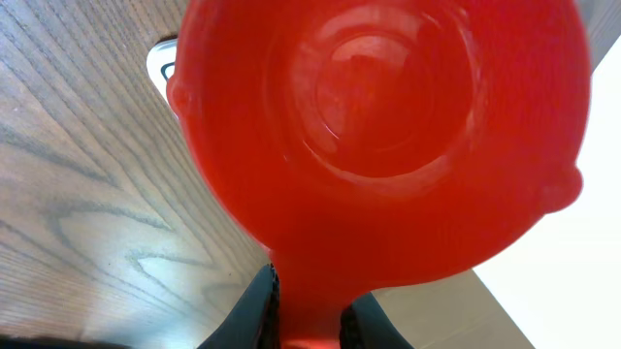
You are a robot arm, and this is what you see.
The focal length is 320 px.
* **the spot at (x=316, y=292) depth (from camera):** 57 millimeters
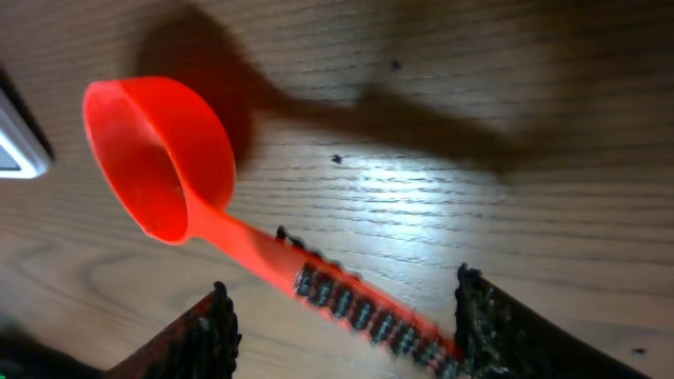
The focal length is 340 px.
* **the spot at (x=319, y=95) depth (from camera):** 121 millimeters
